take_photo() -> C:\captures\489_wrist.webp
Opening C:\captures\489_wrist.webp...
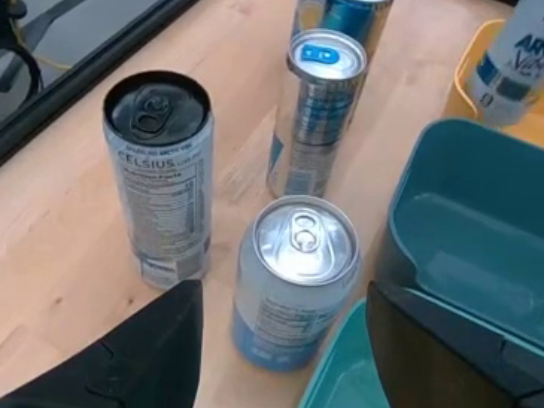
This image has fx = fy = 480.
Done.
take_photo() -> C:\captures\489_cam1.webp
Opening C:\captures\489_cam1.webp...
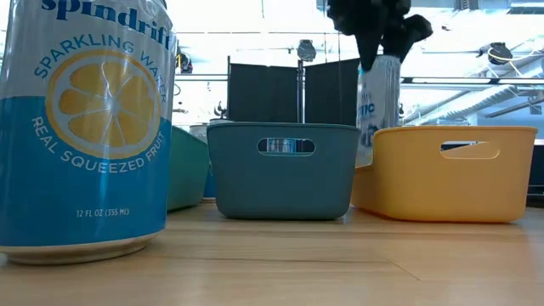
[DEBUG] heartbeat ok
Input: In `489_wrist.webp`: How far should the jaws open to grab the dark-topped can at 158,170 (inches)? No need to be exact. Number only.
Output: 2
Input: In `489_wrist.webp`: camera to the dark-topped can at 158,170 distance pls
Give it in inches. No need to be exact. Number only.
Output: 10
